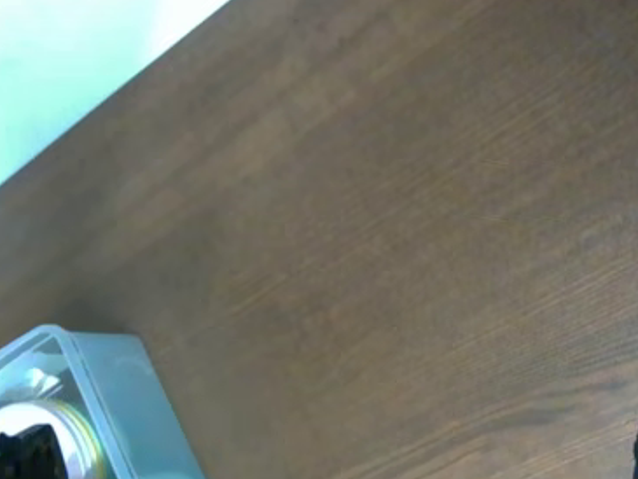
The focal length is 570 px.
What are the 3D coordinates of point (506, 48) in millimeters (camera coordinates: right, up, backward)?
(136, 139, -409)

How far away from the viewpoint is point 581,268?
1.224ft

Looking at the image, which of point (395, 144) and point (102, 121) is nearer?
point (395, 144)

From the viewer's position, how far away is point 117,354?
0.458 metres

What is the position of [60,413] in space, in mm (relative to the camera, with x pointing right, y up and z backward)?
(-200, -135, -440)

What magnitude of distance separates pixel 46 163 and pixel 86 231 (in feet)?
0.291

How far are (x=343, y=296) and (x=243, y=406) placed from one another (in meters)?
0.121

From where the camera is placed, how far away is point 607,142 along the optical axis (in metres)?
0.376

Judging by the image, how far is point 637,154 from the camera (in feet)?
1.209

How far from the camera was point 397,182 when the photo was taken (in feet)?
1.404

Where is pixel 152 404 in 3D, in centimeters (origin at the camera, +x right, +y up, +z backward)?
(-13.4, -13.4, -46.0)

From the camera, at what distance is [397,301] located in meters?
0.417

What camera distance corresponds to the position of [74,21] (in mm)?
456

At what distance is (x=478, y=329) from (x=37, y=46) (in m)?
0.406

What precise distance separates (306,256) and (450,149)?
136mm

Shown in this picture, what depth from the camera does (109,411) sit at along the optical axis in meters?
0.401

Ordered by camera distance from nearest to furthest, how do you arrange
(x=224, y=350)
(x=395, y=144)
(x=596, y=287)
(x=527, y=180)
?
(x=596, y=287)
(x=527, y=180)
(x=395, y=144)
(x=224, y=350)

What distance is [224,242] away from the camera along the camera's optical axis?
47.7 cm

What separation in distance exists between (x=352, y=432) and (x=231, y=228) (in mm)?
191

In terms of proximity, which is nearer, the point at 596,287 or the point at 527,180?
the point at 596,287

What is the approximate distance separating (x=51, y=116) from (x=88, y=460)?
31.0 cm

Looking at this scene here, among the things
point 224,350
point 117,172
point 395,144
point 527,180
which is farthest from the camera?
point 117,172

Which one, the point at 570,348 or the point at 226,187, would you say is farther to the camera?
the point at 226,187
